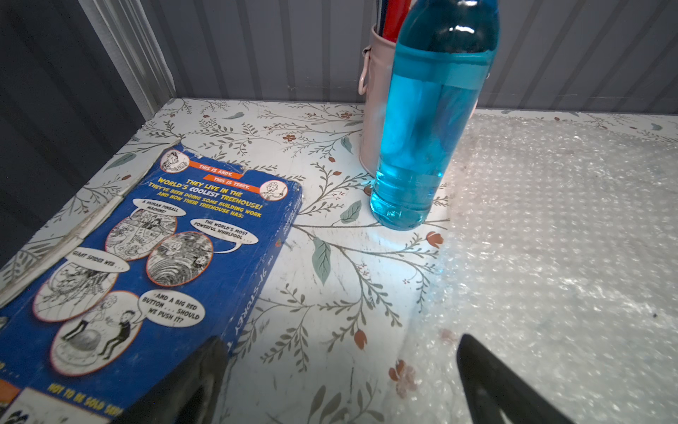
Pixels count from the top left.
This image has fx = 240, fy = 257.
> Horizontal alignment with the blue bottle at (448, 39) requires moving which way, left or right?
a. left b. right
b
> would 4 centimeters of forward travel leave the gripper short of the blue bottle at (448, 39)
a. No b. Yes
b
